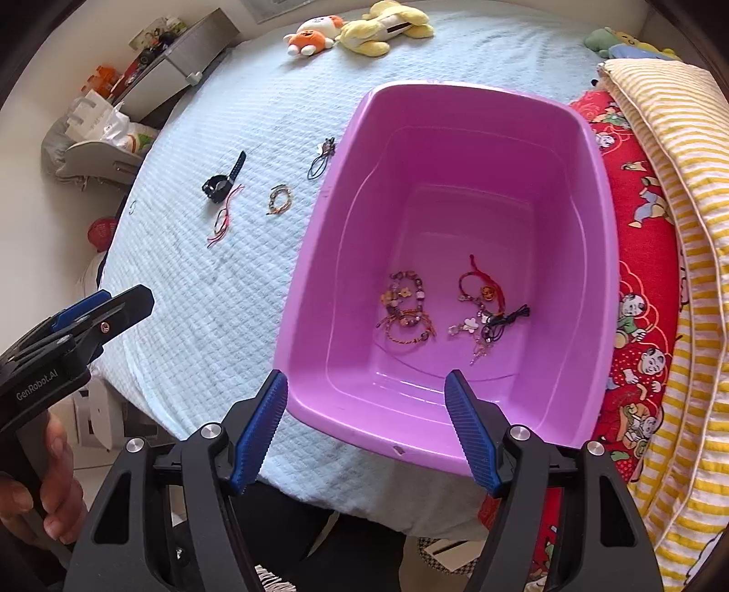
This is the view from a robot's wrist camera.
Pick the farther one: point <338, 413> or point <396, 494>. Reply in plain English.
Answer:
Point <396, 494>, by depth.
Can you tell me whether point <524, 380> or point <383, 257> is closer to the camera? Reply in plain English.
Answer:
Looks like point <524, 380>.
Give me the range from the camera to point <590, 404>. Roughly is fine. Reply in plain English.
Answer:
About 142 mm from the camera.
